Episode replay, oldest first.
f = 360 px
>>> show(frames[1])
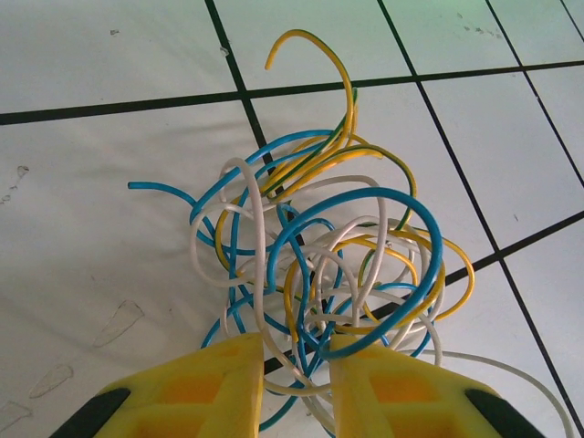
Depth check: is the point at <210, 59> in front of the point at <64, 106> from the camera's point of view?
nope
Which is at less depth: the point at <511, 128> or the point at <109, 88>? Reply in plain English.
The closer one is the point at <109, 88>.
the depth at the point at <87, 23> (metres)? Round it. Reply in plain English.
Looks like 0.13 m.
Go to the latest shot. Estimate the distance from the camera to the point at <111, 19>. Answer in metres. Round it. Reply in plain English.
The depth is 0.13 m.
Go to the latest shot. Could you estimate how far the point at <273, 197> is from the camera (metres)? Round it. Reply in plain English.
About 0.14 m.
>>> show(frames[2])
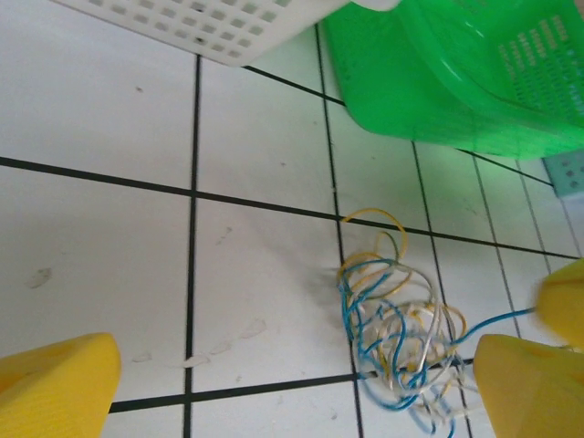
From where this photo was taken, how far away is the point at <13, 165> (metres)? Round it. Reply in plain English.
Around 0.15 m.
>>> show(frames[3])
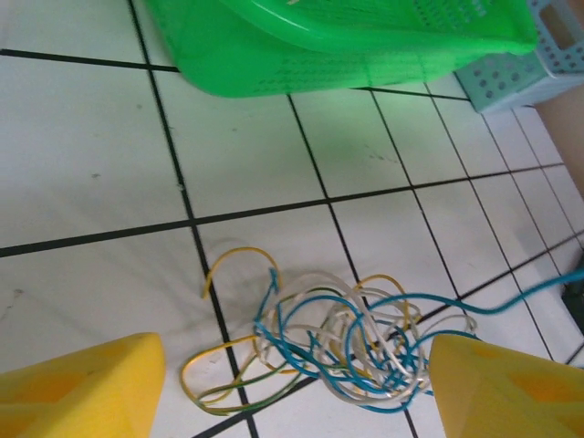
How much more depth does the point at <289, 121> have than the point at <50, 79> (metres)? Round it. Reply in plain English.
Around 0.08 m, I think.
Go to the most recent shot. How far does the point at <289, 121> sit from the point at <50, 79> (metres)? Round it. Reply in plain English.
About 0.14 m apart.
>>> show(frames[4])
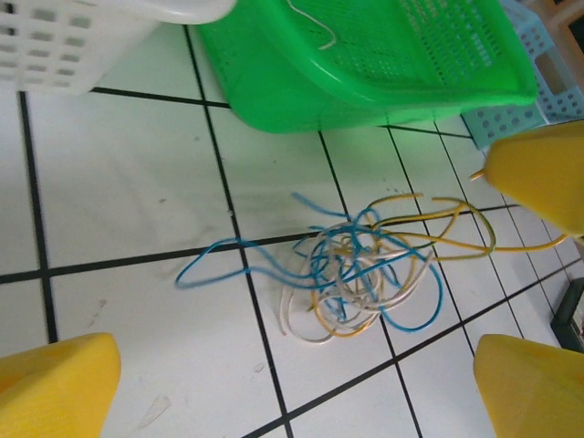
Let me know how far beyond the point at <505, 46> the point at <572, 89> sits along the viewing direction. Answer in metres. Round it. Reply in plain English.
It's 0.21 m deeper.
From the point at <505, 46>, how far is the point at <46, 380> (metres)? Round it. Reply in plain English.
Straight line: 0.48 m.
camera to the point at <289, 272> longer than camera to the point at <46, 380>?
yep
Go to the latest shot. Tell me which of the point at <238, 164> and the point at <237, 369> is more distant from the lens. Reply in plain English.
The point at <238, 164>, I'd say.
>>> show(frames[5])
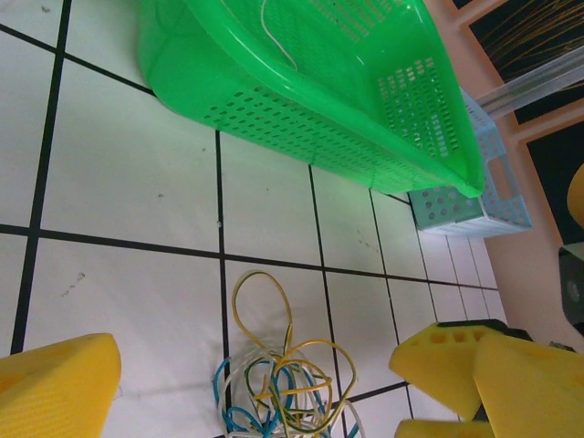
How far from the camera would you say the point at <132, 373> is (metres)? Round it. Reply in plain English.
Looks like 0.17 m.
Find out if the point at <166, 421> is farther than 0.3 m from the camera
nope
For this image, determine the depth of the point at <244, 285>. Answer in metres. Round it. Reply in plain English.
Roughly 0.23 m.
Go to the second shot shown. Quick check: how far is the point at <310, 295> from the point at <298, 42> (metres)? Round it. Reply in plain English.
I'd say 0.20 m.
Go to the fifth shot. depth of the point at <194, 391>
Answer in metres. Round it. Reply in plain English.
Estimated at 0.19 m.
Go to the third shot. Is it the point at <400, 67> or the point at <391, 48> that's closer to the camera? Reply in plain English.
the point at <391, 48>
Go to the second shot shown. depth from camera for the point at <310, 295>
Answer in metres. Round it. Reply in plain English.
Looks like 0.21 m.
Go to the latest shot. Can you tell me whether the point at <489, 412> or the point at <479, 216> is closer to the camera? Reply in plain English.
Should be the point at <489, 412>.
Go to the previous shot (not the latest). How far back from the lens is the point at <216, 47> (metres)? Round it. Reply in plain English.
About 0.23 m from the camera.
